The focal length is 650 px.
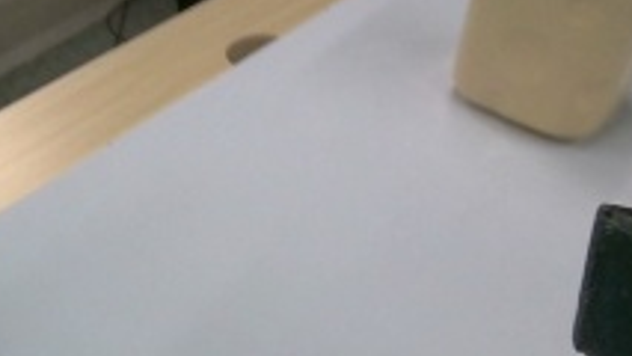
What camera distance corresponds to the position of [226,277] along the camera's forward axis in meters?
0.278

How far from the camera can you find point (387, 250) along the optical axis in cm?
29.7

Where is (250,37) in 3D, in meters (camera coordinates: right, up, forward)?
(-0.048, 0.102, 0.467)

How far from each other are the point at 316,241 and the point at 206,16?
0.850ft

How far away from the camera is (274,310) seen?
0.268 m

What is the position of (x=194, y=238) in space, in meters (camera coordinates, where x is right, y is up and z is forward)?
(-0.057, -0.028, 0.293)

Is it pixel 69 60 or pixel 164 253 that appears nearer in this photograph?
pixel 164 253

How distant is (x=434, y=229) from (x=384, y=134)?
0.071 m

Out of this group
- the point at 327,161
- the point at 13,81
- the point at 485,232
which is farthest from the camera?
the point at 13,81

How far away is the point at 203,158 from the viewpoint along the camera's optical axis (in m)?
0.336

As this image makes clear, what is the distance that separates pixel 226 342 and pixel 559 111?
207 millimetres

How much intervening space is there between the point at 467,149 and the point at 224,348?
0.573 ft

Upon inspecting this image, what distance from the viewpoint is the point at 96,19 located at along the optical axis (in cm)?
180.5

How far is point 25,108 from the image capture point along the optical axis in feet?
1.284

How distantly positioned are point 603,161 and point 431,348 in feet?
0.512

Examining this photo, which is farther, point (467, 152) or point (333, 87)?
point (333, 87)

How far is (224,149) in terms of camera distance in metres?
0.342

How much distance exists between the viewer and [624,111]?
389mm

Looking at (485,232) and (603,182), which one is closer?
(485,232)

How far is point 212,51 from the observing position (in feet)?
1.473

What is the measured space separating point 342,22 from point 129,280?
25.3 centimetres

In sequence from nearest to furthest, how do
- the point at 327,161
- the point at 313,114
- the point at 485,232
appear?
the point at 485,232 < the point at 327,161 < the point at 313,114

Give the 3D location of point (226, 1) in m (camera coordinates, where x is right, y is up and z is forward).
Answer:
(-0.071, 0.139, 0.507)
